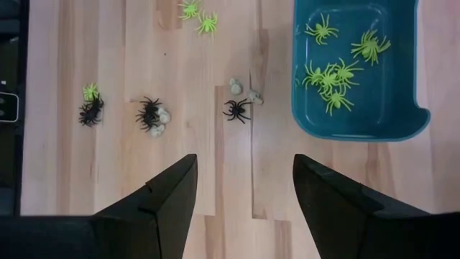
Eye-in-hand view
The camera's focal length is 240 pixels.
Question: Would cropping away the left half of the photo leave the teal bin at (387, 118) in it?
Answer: Yes.

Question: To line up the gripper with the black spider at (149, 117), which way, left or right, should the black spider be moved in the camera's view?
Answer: Right.

